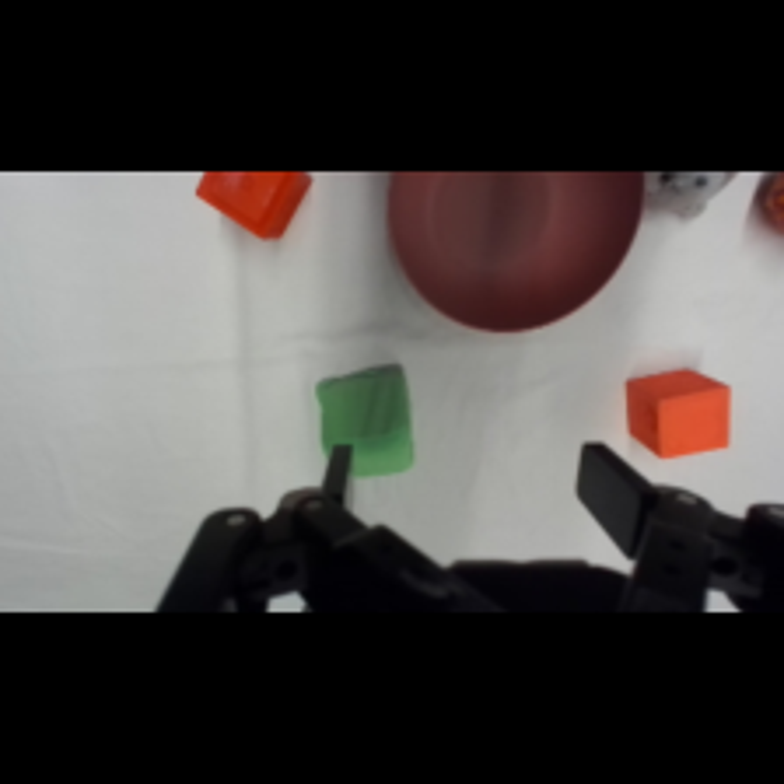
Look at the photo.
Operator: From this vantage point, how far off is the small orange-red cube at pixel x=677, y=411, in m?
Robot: Maybe 0.343 m.
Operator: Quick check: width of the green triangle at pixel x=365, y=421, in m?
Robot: About 0.073 m, judging by the image.
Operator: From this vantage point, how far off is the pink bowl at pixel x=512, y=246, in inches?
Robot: Depth: 13.8 in.
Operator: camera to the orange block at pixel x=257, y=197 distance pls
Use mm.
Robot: Looks like 297 mm.
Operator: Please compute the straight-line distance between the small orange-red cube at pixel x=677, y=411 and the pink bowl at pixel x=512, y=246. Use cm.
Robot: 18.9 cm
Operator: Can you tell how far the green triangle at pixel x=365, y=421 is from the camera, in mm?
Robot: The depth is 366 mm.
